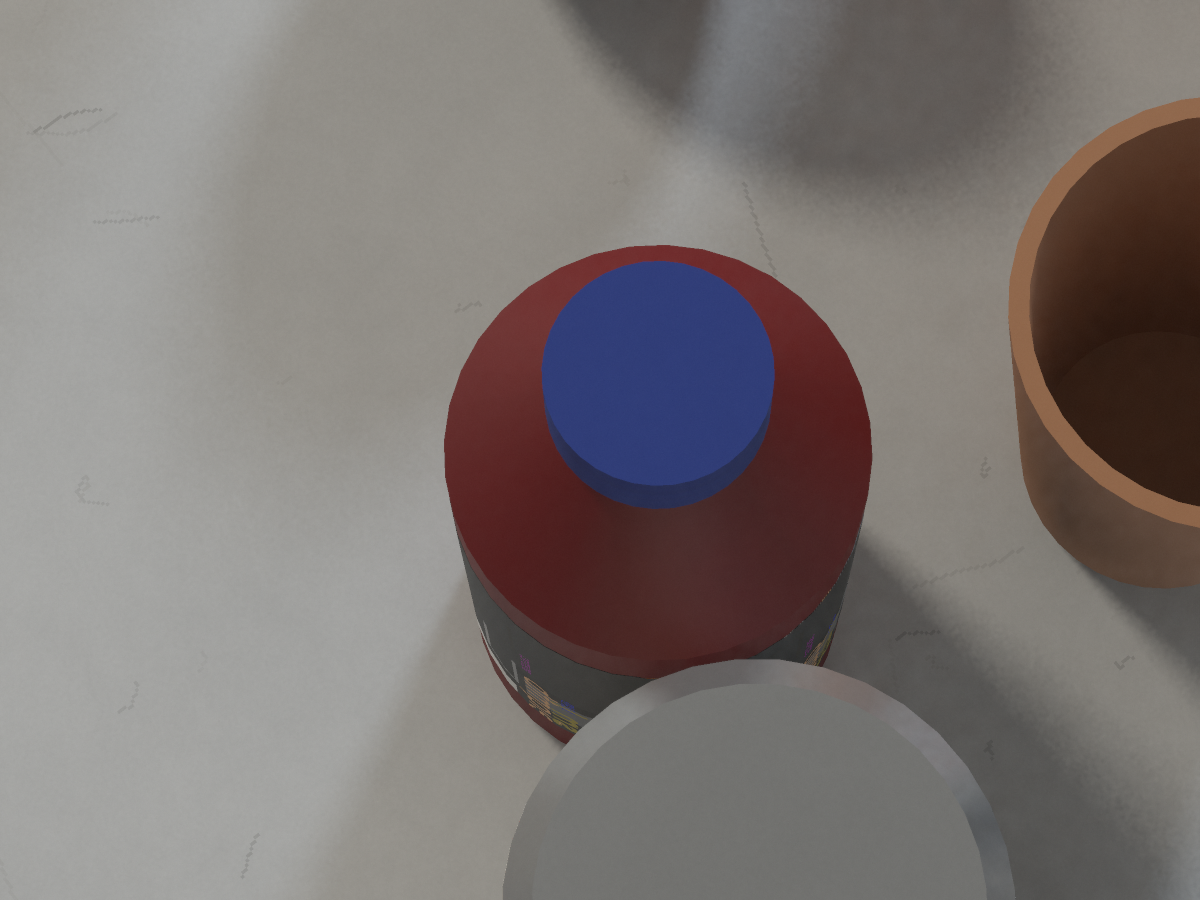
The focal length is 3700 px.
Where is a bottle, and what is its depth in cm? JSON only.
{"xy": [653, 477], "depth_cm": 47.2}
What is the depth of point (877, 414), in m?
0.612
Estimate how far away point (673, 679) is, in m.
0.481
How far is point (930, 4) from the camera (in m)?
0.629
